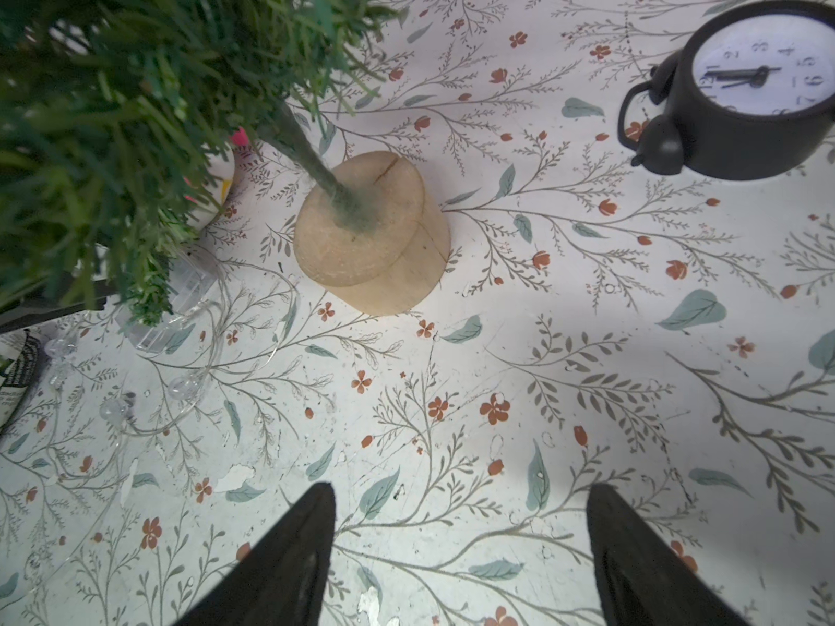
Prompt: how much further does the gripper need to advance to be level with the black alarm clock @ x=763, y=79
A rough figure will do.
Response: Close to 17 centimeters.

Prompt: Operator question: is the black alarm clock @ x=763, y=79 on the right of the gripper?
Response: Yes.

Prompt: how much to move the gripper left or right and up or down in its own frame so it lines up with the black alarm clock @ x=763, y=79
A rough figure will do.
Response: You'd move 17 centimeters right and 11 centimeters up.

